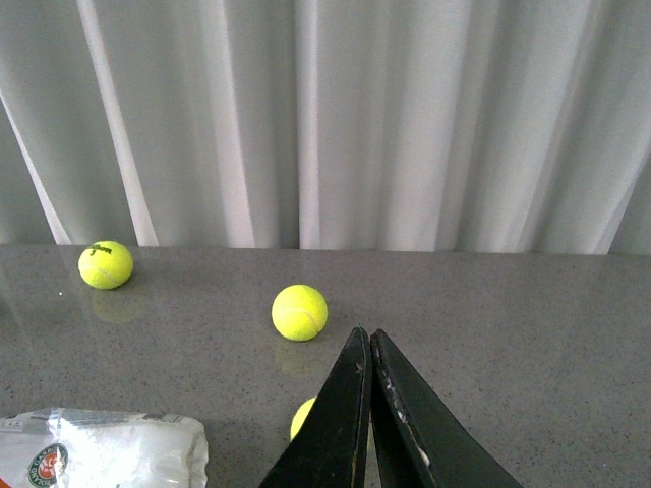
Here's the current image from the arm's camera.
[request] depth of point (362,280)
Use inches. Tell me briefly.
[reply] Somewhere near 24.4 in.
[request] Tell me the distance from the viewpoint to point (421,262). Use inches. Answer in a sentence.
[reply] Point (421,262) sits about 26.3 in away.
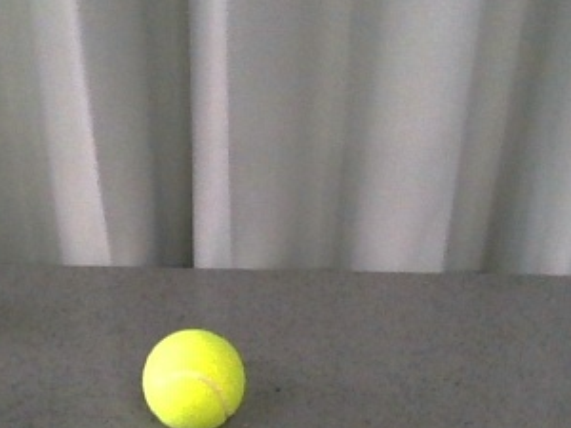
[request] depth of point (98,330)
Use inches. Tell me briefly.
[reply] Somewhere near 23.7 in.
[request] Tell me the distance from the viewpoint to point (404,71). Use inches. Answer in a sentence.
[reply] Point (404,71) sits about 25.2 in away.
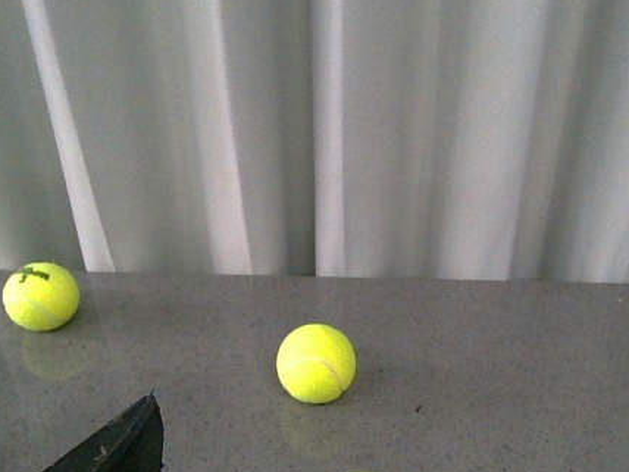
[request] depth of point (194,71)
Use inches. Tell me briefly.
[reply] Somewhere near 24.2 in.
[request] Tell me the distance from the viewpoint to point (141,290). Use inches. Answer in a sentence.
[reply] Point (141,290) sits about 27.0 in away.
